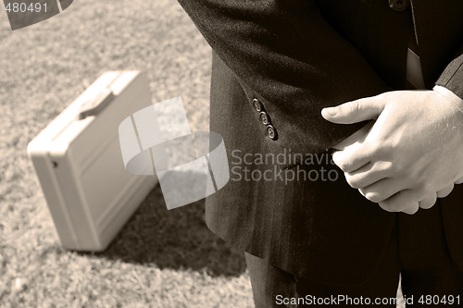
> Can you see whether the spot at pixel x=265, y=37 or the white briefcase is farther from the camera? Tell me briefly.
Probably the white briefcase.
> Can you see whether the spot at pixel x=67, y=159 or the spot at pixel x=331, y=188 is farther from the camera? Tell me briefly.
Probably the spot at pixel x=67, y=159.
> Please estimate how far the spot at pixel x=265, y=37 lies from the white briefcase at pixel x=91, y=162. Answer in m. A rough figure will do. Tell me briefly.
Estimated: 1.2 m.
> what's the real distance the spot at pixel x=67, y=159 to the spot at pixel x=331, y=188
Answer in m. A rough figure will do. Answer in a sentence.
I get 1.1 m.
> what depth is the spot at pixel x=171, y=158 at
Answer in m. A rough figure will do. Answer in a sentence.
I'd estimate 3.2 m.
